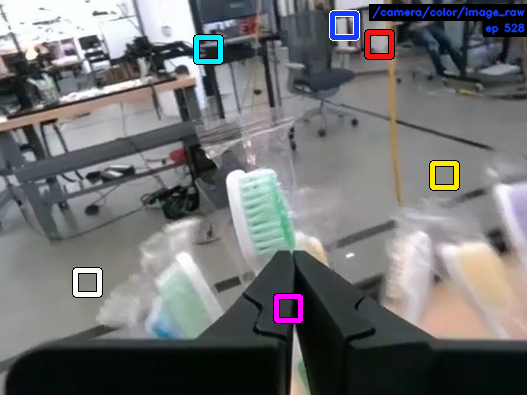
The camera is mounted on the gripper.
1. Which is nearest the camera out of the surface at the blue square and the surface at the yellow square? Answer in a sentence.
Depth-wise, of the surface at the blue square and the surface at the yellow square, the nearer is the surface at the yellow square.
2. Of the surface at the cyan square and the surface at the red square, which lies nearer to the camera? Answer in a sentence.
Between the surface at the cyan square and the surface at the red square, the one that comes first in depth is the surface at the cyan square.
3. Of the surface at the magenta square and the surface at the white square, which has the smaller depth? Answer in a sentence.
Comparing the surface at the magenta square with the surface at the white square, the nearer to the camera is the surface at the magenta square.
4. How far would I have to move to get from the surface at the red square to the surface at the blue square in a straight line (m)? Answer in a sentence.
The surface at the red square and the surface at the blue square sit about 0.64 meters from each other.
